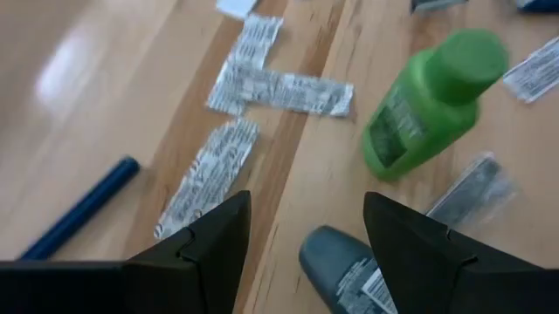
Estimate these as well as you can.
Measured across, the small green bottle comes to 37 millimeters.
